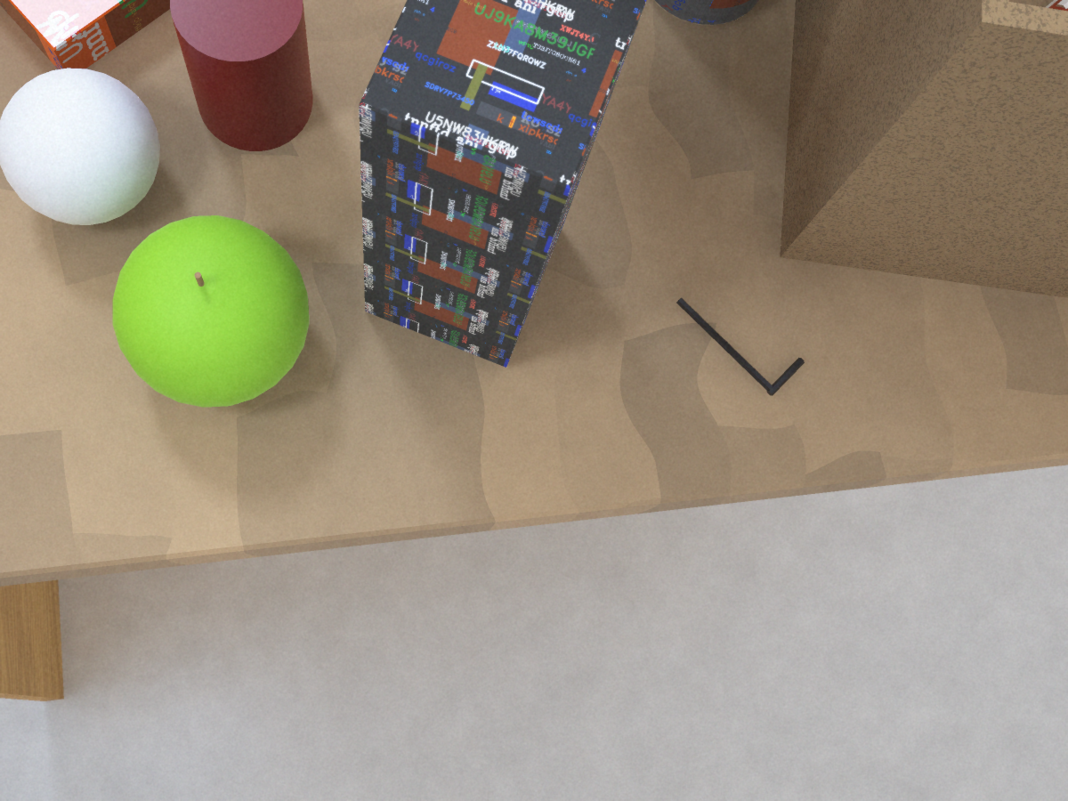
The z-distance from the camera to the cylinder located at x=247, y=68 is 54.1 cm.
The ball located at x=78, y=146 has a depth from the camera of 54.2 cm.
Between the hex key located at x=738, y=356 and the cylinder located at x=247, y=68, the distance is 25.3 cm.
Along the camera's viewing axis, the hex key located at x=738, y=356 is 61.8 cm out.
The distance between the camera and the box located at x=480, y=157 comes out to 40.7 cm.
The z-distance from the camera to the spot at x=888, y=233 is 59.4 cm.
